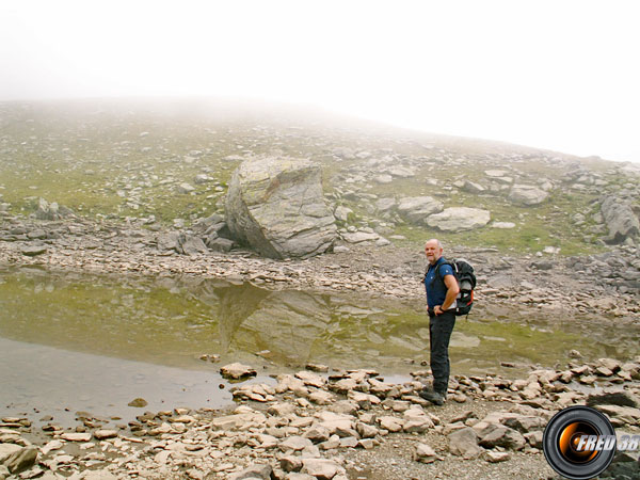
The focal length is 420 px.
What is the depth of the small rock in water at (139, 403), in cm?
755.1
